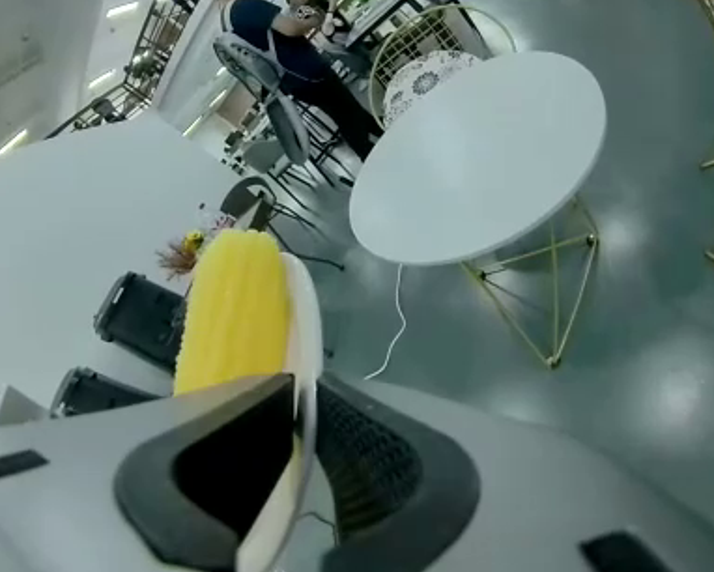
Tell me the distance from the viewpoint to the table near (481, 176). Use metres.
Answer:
Somewhere near 0.38 metres.
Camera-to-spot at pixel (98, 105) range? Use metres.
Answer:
About 3.42 metres from the camera.
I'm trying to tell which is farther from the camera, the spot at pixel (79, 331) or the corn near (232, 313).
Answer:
The spot at pixel (79, 331) is further.
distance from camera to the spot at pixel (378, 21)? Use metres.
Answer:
Estimated at 1.47 metres.
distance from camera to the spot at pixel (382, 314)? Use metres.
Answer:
1.32 metres, roughly.
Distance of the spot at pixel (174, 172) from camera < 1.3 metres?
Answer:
no
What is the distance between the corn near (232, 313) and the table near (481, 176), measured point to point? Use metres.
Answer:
approx 0.39 metres
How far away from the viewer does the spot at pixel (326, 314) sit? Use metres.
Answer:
Estimated at 1.61 metres.
